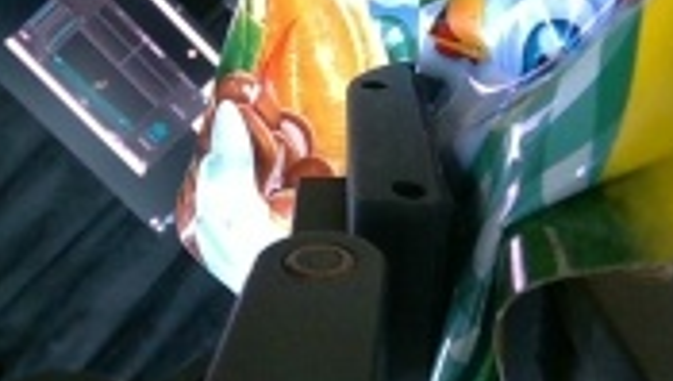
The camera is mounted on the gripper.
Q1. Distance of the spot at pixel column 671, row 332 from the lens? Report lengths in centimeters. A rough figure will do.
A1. roughly 7 cm

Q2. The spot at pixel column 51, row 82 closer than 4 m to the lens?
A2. yep

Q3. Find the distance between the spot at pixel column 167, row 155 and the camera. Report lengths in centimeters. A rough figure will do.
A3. roughly 205 cm

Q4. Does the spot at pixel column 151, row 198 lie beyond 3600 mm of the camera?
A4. nope

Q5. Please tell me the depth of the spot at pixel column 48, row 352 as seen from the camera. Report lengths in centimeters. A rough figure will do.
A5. roughly 264 cm

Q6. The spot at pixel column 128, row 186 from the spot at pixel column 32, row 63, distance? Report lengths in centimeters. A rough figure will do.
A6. roughly 37 cm

